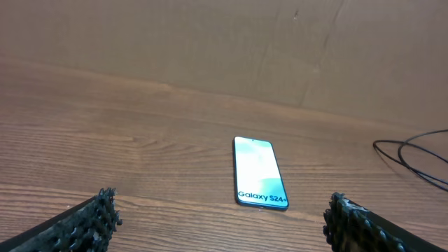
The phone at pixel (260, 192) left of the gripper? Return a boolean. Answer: False
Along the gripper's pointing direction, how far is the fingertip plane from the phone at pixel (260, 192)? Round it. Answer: 18 cm.
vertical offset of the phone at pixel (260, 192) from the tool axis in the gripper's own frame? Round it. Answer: 15 cm down.
